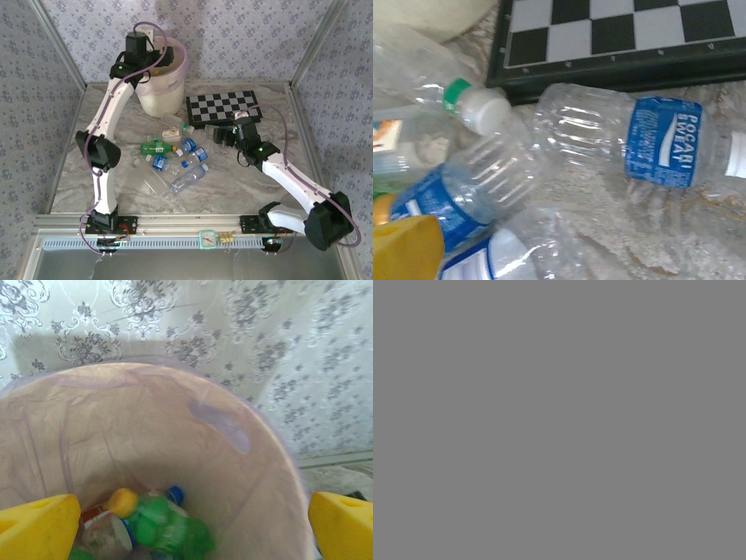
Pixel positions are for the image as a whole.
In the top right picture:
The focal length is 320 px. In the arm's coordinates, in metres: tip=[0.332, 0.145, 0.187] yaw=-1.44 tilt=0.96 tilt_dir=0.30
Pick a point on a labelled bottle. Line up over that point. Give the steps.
Labelled bottle: at (662, 142)
Where the gripper would land: (655, 260)
Offset right in the image ~ 0.017 m
Offset up in the image ~ 0.066 m
Image right, in the arm's axes = (cos(yaw), sin(yaw)) = (cos(-1.44), sin(-1.44)) = (0.130, -0.991)
Image up, in the arm's axes = (-sin(yaw), cos(yaw)) = (0.991, 0.130)
Move = offset right * image right + offset up * image up = 0.017 * (0.130, -0.991) + 0.066 * (0.991, 0.130) = (0.068, -0.008) m
Goal = tip + move = (0.332, 0.145) + (0.068, -0.008) = (0.400, 0.137) m
Length of the move = sqrt(0.068**2 + (-0.008)**2) = 0.068 m
Lined up before moving (within 0.02 m)? 0.068 >= 0.02, so no
